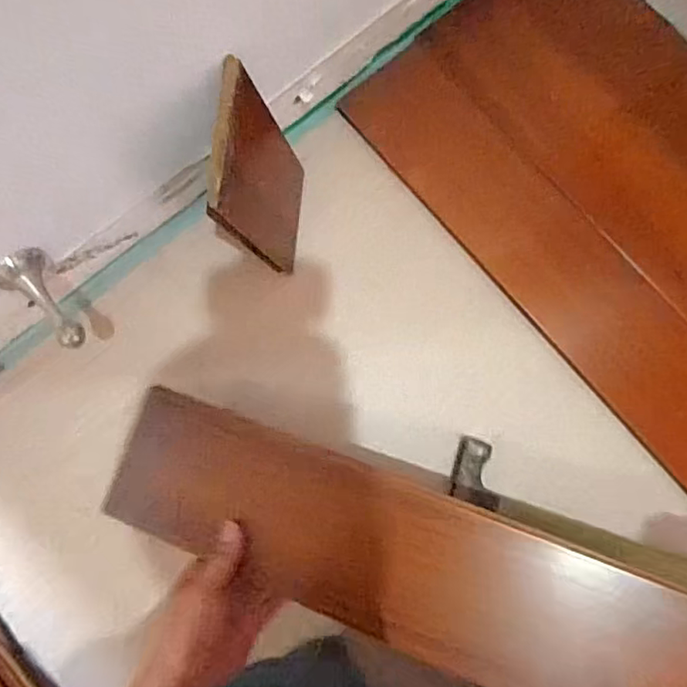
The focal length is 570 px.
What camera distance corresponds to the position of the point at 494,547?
49.3cm

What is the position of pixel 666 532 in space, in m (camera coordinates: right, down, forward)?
(0.339, 0.197, 0.622)

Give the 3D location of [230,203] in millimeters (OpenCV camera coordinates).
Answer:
(-91, -113, 444)

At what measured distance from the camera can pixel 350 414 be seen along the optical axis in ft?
2.072

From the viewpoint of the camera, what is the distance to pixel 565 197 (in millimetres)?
650

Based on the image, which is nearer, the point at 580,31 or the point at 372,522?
the point at 372,522

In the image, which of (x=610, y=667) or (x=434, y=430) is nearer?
(x=610, y=667)

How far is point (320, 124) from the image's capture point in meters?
0.658

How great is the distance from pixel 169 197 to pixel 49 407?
0.871 feet

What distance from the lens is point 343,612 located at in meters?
0.503

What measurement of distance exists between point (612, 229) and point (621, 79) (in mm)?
182

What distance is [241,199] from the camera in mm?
465

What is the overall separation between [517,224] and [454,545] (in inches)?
14.17

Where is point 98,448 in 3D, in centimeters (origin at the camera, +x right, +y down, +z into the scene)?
(-27.1, 11.6, 62.4)

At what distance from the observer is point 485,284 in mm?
643

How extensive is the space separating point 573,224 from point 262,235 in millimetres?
359

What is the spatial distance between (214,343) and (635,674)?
478mm

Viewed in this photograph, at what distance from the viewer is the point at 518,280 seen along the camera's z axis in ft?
2.121

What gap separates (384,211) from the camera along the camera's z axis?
655 mm

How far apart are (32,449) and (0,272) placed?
24.2 centimetres

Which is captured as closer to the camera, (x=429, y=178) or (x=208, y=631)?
(x=208, y=631)
